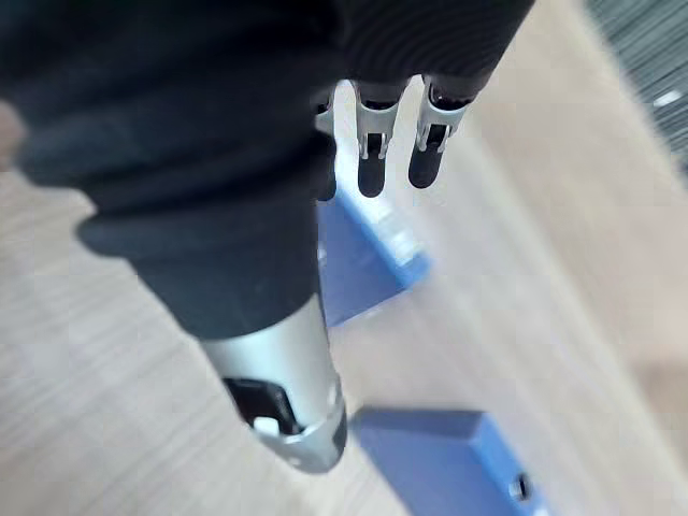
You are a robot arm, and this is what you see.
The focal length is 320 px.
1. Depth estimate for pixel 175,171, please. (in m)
0.043 m
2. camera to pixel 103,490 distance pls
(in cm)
34.2 cm
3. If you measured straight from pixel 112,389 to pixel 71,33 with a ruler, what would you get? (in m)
0.438 m
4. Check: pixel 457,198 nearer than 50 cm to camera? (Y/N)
Y
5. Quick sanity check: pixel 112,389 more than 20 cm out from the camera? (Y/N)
Y
